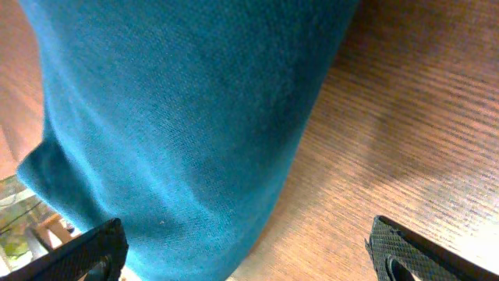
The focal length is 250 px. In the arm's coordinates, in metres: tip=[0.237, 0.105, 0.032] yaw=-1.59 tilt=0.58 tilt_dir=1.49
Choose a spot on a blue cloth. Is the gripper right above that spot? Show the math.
Blue cloth: pixel (182, 79)
Going straight down, the gripper lands at: (275, 201)
Gap right in the image: about -0.014 m
Gap up in the image: about 0.056 m
Image right, in the arm's axes = (cos(yaw), sin(yaw)) = (cos(-1.59), sin(-1.59)) = (-0.019, -1.000)
Image up, in the arm's axes = (-sin(yaw), cos(yaw)) = (1.000, -0.019)
Move = gap right * image right + gap up * image up = -0.014 * (-0.019, -1.000) + 0.056 * (1.000, -0.019) = (0.056, 0.013) m
Target = tip + move = (0.237, 0.105) + (0.056, 0.013) = (0.293, 0.118) m
Distance to move = sqrt(0.056^2 + 0.013^2) = 0.057 m
Lined up (within 0.02 m)? 0.057 >= 0.02, so no
